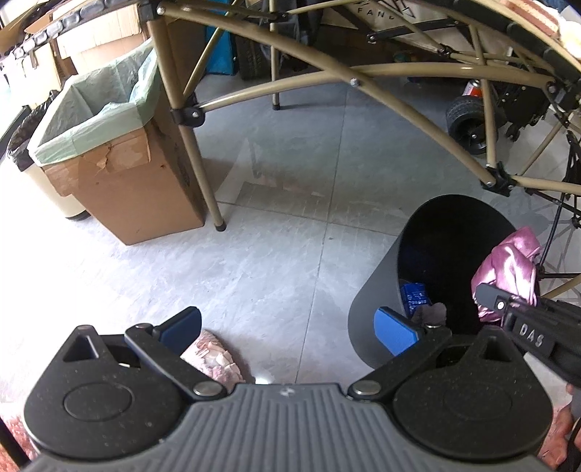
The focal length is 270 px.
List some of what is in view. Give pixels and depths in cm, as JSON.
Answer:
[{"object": "pink rug", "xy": [214, 356], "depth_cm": 41.5}, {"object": "pink cloth", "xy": [509, 269], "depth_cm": 16.8}, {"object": "green bag", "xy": [103, 130], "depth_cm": 27.7}, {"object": "wheeled cart", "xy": [472, 123], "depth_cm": 61.4}, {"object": "blue packet", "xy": [414, 296], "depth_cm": 47.3}]

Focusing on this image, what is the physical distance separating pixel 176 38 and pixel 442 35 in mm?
733

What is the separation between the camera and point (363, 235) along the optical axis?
57.2 centimetres

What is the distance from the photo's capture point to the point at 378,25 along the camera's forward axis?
524 millimetres

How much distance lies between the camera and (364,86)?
0.21 metres

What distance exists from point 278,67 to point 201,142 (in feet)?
0.97

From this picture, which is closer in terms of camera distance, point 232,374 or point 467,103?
point 232,374

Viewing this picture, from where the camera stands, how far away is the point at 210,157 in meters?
0.67

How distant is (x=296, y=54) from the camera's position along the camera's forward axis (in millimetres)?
198

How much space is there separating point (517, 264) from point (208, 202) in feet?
1.53

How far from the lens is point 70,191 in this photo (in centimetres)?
32.0

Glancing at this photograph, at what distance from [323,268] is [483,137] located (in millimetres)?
619

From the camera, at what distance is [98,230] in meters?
0.57

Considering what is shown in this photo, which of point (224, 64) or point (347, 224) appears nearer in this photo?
point (347, 224)

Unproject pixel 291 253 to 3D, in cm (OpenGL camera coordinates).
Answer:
(0.2, -3.6, -55.2)

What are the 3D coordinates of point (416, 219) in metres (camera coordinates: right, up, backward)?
(0.145, 0.019, -0.288)

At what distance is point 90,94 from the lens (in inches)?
15.10

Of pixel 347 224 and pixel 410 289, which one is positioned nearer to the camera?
pixel 410 289
